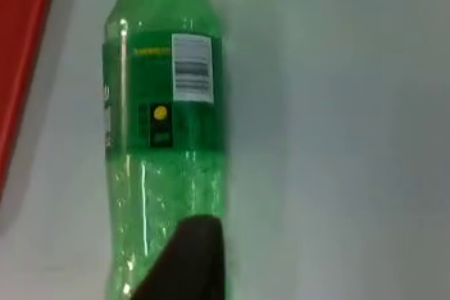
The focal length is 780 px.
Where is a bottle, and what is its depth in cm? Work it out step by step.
Position in the image: (163, 83)
Edges: (104, 102), (223, 101)
Size in pixels = √((223 − 104)² + (102 − 101)²) = 119 px
True size ≈ 5.9 cm
Depth = focal length × true size ÷ size in pixels = 780 × 5.9 ÷ 119 = 38.7 cm
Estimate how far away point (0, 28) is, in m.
0.45
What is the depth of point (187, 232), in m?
0.11
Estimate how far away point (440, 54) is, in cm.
43.2
